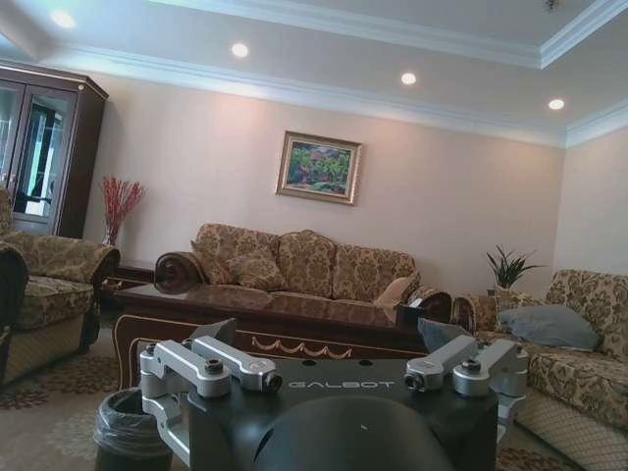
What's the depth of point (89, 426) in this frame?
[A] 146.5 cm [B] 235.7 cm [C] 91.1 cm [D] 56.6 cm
A
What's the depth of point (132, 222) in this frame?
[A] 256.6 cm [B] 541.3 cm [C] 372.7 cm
C
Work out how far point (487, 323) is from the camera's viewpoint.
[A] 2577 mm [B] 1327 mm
A
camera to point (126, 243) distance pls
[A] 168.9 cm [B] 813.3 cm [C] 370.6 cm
C
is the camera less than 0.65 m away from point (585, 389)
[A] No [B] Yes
A
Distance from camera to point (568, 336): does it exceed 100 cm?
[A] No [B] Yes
B
